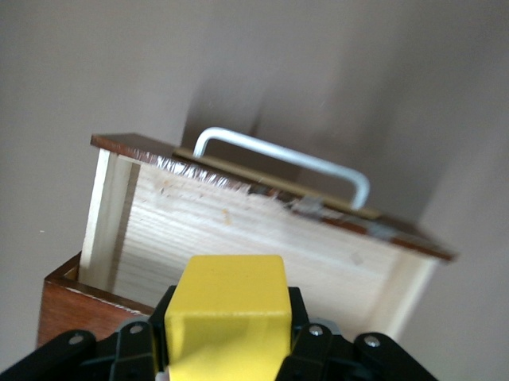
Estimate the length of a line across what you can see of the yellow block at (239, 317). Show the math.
Real size: about 5.0 cm
Endpoints: (165, 317), (290, 317)
Apparent size = 290 - 165 = 125 px
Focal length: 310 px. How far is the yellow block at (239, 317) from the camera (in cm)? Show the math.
Distance from the camera = focal length * real size / apparent size = 310 * 5.0 / 125 = 12.4 cm
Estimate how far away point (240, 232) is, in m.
0.341
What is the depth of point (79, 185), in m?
0.476
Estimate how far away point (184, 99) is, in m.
0.423
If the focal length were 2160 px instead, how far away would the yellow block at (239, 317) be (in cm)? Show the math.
Distance from the camera = focal length * real size / apparent size = 2160 * 5.0 / 125 = 86.4 cm
